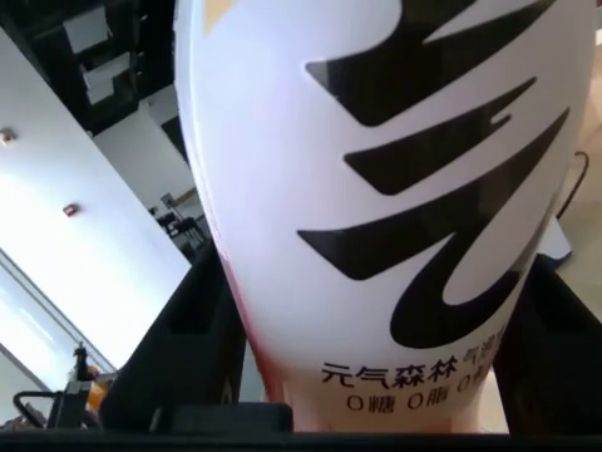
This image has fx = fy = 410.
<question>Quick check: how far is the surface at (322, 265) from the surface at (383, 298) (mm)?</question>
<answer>11 mm</answer>
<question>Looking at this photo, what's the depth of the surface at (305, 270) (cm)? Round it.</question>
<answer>6 cm</answer>
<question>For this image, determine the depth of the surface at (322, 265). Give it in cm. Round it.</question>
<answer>6 cm</answer>
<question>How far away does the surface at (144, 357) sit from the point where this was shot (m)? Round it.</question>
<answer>0.08 m</answer>
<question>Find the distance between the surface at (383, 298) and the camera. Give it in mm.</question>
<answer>65 mm</answer>
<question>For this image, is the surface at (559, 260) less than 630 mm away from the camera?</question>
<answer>Yes</answer>
